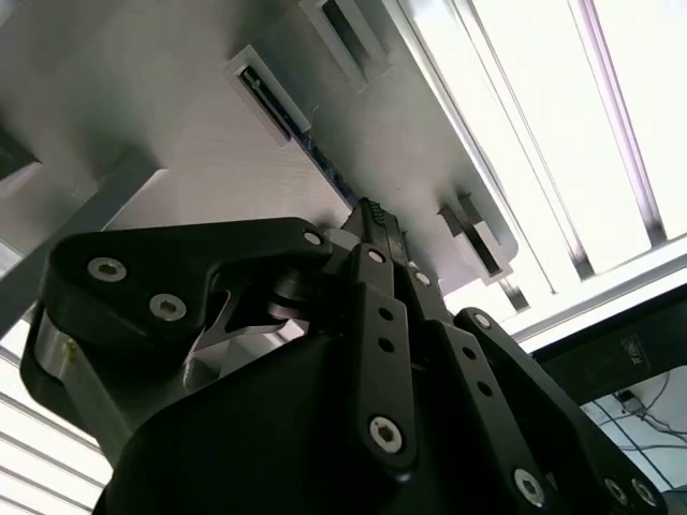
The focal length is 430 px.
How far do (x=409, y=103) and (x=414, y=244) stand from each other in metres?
0.07

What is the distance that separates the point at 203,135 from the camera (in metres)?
0.18

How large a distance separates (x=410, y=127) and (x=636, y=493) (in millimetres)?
147

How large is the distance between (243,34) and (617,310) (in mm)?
252

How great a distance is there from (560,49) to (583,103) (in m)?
0.03

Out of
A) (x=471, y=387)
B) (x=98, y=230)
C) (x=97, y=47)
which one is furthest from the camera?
(x=97, y=47)

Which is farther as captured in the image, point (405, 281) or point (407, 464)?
point (405, 281)

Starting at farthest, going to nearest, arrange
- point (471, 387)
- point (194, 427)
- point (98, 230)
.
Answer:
point (98, 230)
point (471, 387)
point (194, 427)

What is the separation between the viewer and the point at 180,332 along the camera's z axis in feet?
0.24

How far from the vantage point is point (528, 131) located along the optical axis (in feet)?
0.63

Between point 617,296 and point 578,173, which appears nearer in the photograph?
point 578,173

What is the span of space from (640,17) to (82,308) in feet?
0.71

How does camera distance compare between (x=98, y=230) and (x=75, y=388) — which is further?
(x=98, y=230)

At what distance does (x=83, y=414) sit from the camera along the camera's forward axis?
0.251 ft

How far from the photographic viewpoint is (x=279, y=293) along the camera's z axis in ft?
0.37

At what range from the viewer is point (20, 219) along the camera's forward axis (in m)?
0.20

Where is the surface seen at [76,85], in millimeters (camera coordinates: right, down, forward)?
(-108, -69, 171)

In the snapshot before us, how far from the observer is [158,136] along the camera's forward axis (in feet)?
0.60

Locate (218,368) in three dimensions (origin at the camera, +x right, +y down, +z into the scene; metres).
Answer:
(-0.078, 0.072, 0.266)

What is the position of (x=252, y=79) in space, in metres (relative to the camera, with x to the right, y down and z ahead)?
(-0.032, -0.062, 0.150)

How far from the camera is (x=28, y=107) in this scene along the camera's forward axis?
0.577ft

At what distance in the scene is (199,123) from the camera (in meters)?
0.18

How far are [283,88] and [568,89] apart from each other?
4.84 inches
